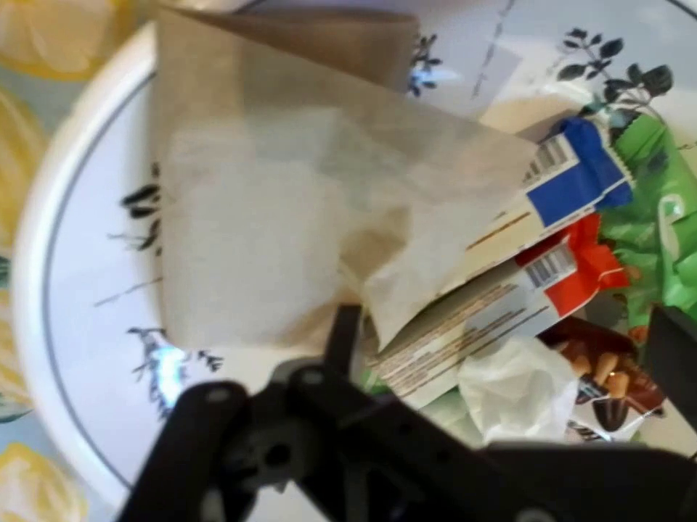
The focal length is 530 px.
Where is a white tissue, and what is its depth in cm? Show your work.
Location: (518, 383)
Edges: (460, 391), (577, 388)
Size in pixels = sqrt((577 - 460)^2 + (391 - 388)^2) = 117 px
Actual size: about 5.4 cm
Depth = focal length * actual size / size in pixels = 530 * 5.4 / 117 = 24.5 cm
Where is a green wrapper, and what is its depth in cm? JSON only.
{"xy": [695, 249], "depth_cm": 23.3}
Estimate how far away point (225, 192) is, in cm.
18.9
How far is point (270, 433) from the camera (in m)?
0.111
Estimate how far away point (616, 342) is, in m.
0.272
